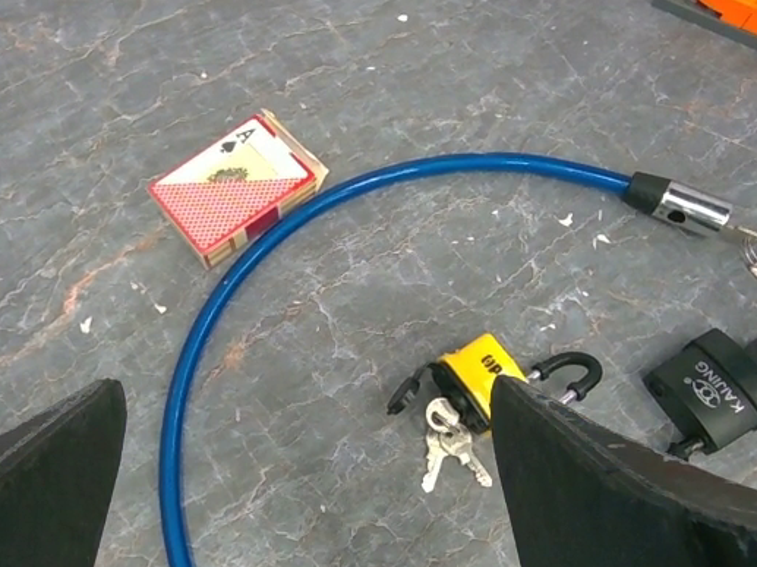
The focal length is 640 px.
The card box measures 0.068 m across.
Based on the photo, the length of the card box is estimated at 0.097 m.
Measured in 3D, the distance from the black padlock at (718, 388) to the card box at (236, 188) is 0.302 m.
